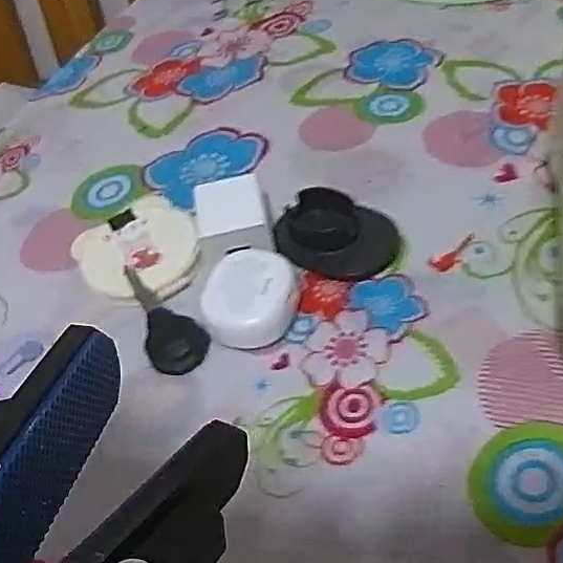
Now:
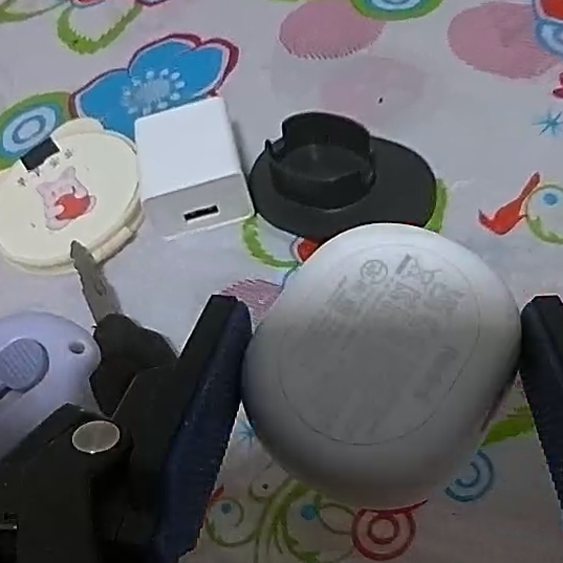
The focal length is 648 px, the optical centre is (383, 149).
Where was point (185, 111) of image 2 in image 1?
[228, 182]
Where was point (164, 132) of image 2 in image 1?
[213, 195]
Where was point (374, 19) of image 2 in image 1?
[370, 123]
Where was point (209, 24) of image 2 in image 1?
[247, 122]
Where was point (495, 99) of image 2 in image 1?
[451, 182]
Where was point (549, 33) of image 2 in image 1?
[500, 134]
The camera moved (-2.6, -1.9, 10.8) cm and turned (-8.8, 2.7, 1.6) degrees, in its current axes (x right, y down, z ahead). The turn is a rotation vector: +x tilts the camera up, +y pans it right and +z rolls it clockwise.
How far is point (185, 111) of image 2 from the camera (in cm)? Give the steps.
Same point in image 1: (228, 182)
Lens distortion: too large to triangulate
Depth: about 24.5 cm
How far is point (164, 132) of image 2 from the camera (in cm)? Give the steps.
Same point in image 1: (213, 195)
Lens distortion: too large to triangulate
Depth: about 23.8 cm
